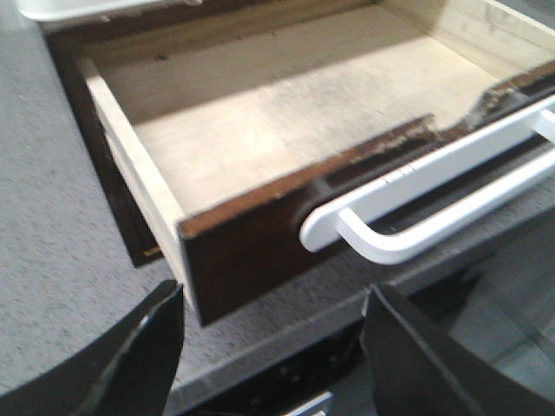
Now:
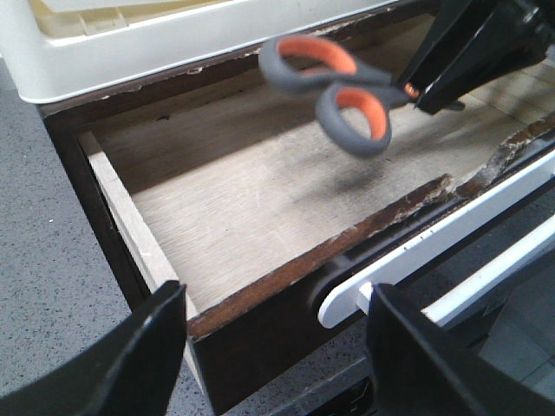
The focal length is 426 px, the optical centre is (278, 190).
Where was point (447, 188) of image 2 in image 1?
[430, 126]
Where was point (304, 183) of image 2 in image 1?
[297, 128]
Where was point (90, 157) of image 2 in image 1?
[88, 80]
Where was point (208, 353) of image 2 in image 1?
[198, 252]
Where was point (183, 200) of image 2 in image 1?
[178, 136]
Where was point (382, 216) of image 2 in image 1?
[366, 146]
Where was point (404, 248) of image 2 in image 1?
[385, 181]
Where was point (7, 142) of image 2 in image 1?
[4, 82]
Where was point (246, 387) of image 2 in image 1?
[230, 299]
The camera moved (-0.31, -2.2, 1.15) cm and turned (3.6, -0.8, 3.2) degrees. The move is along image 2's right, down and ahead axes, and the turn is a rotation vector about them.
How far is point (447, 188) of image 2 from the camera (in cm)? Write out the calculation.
Match in image 1: (430, 126)
Lens distortion: small
Corrected for the turn = (430, 126) rotated by (-3.6, 0.8, -3.2) degrees = (432, 144)
Parallax in y = 144 − 188 = -44 px
Pixels from centre = 144 − 190 = -46 px
Depth = (focal length × move down − pixels from centre × move ahead) / parallax = (426 × (-2.2) − (-46) × 1.15) / (-44) = (-937.2 − (-52.9)) / (-44) = -884.3 / (-44) = 20.1 cm
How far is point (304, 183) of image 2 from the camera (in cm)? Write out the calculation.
Match in image 1: (297, 128)
Lens distortion: small
Corrected for the turn = (297, 128) rotated by (-3.6, 0.8, -3.2) degrees = (300, 154)
Parallax in y = 154 − 183 = -29 px
Pixels from centre = 154 − 190 = -36 px
Depth = (focal length × move down − pixels from centre × move ahead) / parallax = (426 × (-2.2) − (-36) × 1.15) / (-29) = (-937.2 − (-41.4)) / (-29) = -895.8 / (-29) = 30.9 cm
